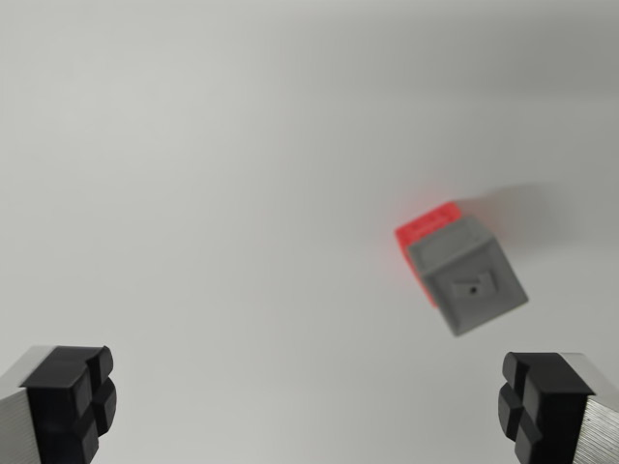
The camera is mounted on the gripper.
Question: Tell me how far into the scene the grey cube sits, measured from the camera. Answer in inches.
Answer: The grey cube sits 12.6 inches from the camera.

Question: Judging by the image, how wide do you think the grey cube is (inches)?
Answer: In reality, the grey cube is 2.1 inches wide.

